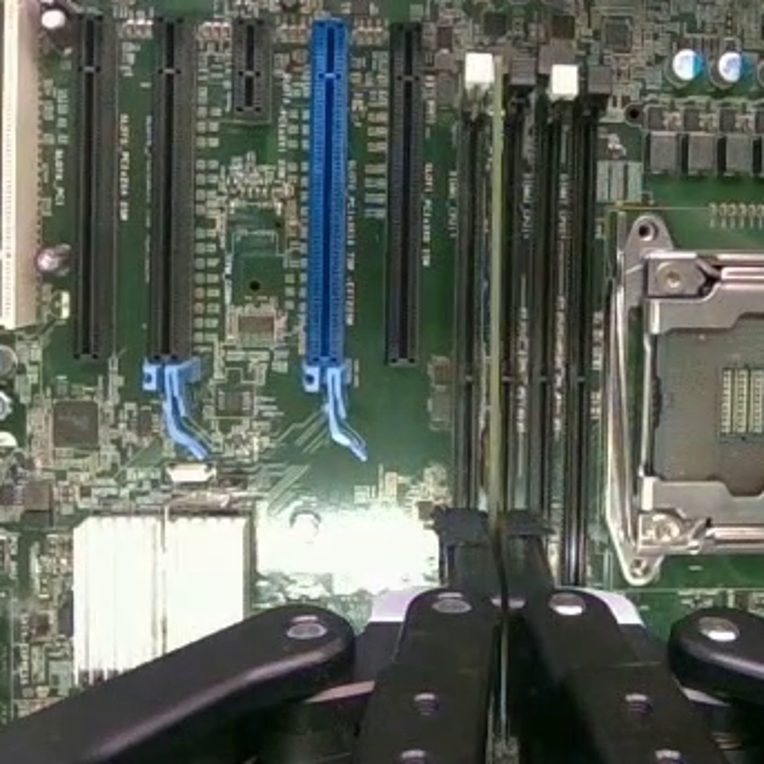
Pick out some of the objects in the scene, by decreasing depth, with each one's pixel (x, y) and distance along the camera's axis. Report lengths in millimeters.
- black memory slot: [542, 283]; 239 mm
- black memory slot: [471, 197]; 238 mm
- black memory slot: [582, 136]; 237 mm
- black memory slot: [515, 121]; 235 mm
- black expansion slot: [406, 130]; 234 mm
- black memory slot: [172, 128]; 232 mm
- black expansion slot: [252, 83]; 231 mm
- blue expansion slot: [326, 373]; 229 mm
- silver heatsink: [145, 586]; 228 mm
- black memory slot: [94, 141]; 227 mm

